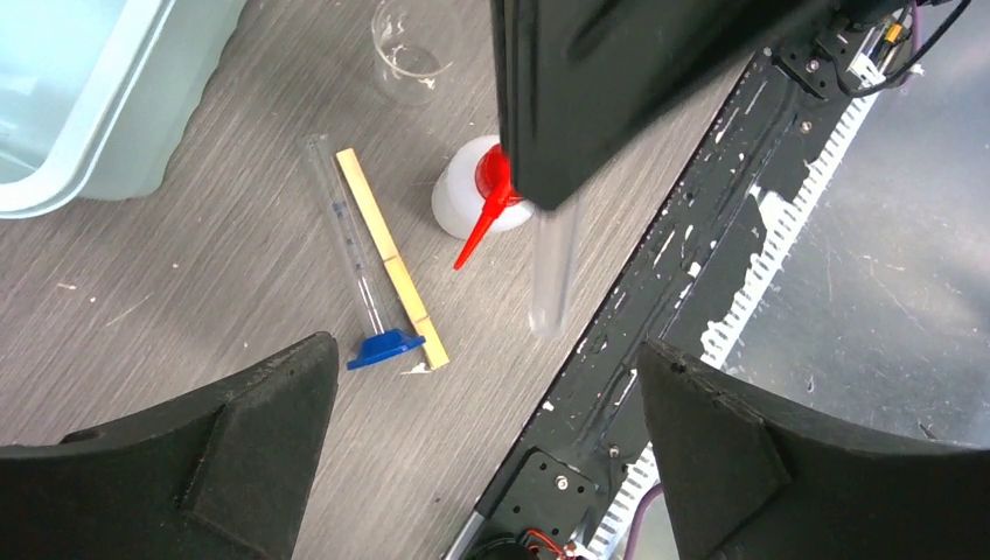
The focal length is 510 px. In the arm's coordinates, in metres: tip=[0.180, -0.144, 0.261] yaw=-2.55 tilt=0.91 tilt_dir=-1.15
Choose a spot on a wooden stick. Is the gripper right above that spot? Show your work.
Wooden stick: pixel (438, 358)
Where the gripper would land: (424, 312)
Gap right in the image ≈ 0.010 m
Gap up in the image ≈ -0.036 m
Image right, in the arm's axes = (cos(yaw), sin(yaw)) = (cos(-2.55), sin(-2.55)) = (-0.830, -0.558)
Image up, in the arm's axes = (-sin(yaw), cos(yaw)) = (0.558, -0.830)
Move = gap right × image right + gap up × image up = 0.010 × (-0.830, -0.558) + (-0.036) × (0.558, -0.830) = (-0.028, 0.024) m
Goal = tip + move = (0.180, -0.144) + (-0.028, 0.024) = (0.152, -0.120) m
Length of the move = √((-0.028)² + 0.024²) = 0.037 m
Lined up (within 0.02 m)? 0.037 ≥ 0.02, so no
